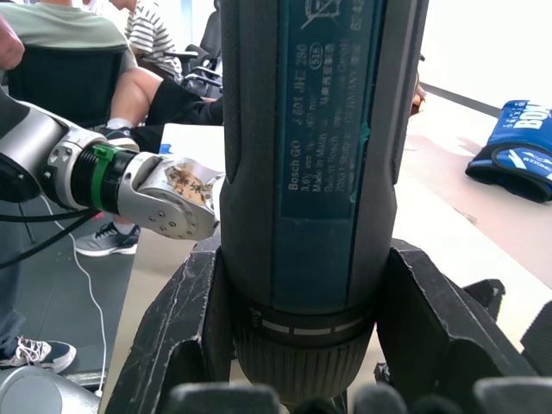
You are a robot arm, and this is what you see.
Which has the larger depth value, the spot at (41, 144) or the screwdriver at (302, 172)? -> I think the spot at (41, 144).
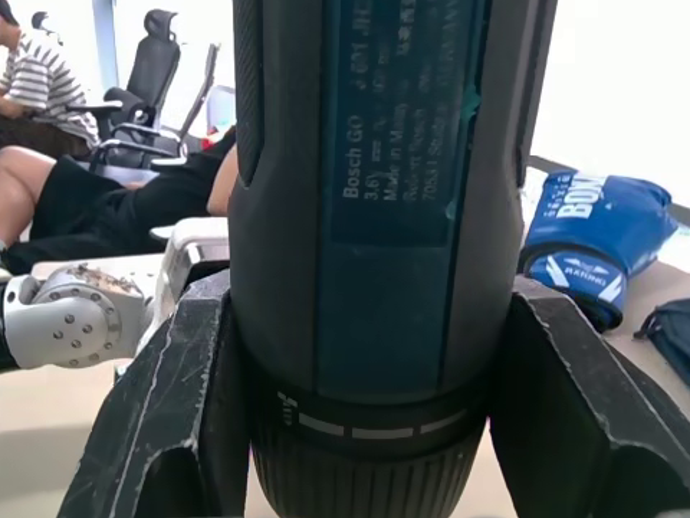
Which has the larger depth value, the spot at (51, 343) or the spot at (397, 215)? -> I think the spot at (51, 343).
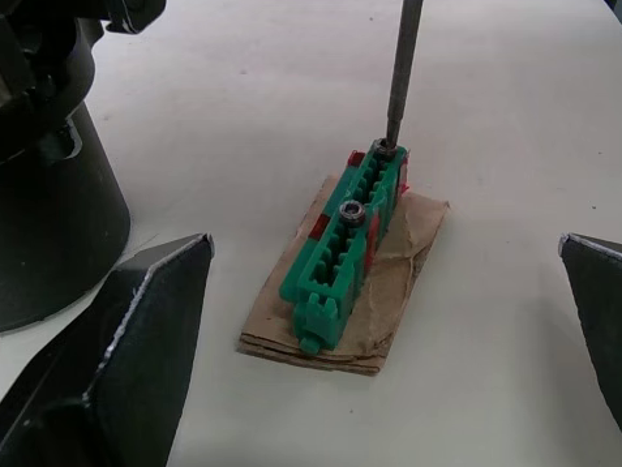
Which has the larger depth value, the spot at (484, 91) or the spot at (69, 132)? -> I think the spot at (484, 91).
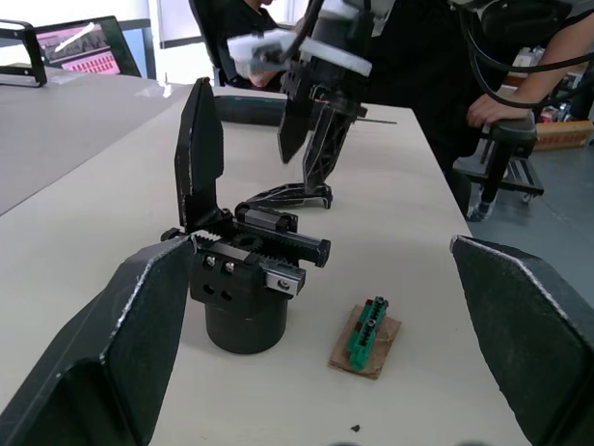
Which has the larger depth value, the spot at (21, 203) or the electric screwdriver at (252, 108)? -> I think the electric screwdriver at (252, 108).
